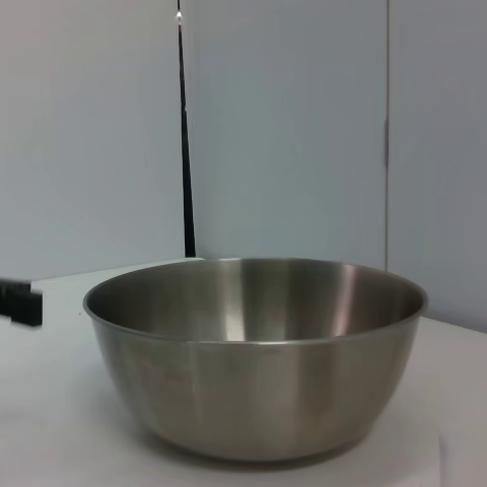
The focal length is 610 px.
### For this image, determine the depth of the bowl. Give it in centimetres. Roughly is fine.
32 cm.

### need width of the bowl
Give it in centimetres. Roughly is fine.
18 cm.

